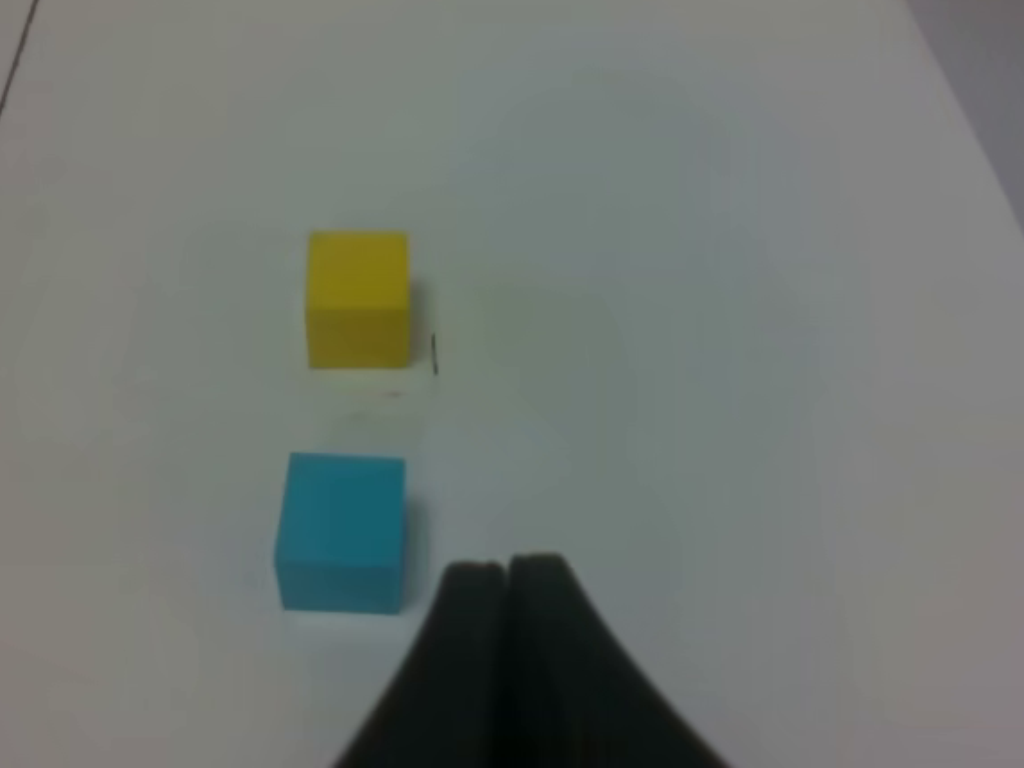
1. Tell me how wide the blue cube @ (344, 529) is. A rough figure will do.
~4 centimetres
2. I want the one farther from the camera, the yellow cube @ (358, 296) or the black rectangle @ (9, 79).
The black rectangle
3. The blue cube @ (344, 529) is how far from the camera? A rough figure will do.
~35 centimetres
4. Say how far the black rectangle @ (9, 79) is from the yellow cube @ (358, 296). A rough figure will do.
~25 centimetres
